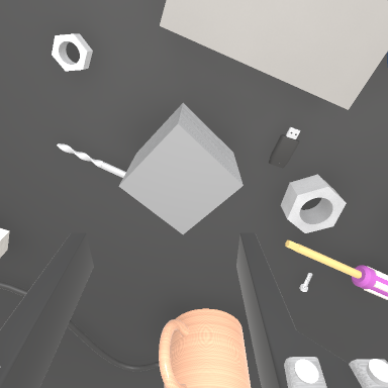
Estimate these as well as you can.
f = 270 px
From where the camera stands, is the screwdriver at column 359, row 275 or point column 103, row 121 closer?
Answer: Point column 103, row 121.
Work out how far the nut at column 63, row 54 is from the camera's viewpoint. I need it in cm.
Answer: About 16.6 centimetres.
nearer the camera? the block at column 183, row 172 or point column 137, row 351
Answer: The block at column 183, row 172.
